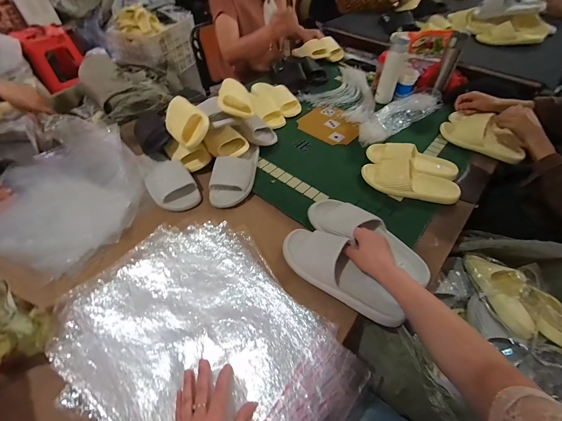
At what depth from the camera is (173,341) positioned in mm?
480

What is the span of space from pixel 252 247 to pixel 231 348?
0.657ft

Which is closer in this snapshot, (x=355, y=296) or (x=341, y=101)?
(x=355, y=296)

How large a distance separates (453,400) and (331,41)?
1454 millimetres

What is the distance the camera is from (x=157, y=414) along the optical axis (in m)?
0.411

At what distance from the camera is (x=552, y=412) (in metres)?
0.269

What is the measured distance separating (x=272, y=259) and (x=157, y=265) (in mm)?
243

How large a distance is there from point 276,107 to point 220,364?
0.820m

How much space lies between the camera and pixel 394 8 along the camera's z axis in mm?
1530

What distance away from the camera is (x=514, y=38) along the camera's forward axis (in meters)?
1.188

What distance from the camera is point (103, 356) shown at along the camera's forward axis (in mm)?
452

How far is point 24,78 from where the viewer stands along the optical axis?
1776 millimetres

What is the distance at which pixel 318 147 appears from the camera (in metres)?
0.865

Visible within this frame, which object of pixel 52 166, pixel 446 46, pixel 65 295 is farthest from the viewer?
pixel 446 46

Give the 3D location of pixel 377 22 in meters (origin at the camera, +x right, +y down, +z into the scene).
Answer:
(0.528, -1.028, 1.467)

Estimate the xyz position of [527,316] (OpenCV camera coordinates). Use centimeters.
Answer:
(51.2, 22.0, 55.9)

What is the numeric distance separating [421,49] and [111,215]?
4.197 ft

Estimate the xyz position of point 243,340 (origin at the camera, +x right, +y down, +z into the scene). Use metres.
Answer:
(-0.067, 0.232, 0.481)

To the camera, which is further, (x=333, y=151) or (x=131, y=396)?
(x=333, y=151)

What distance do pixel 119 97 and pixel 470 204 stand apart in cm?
115.5

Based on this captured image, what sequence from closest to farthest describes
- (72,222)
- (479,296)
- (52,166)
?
(479,296)
(72,222)
(52,166)

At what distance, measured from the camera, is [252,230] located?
2.082 ft

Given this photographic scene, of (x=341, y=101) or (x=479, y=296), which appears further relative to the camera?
(x=341, y=101)
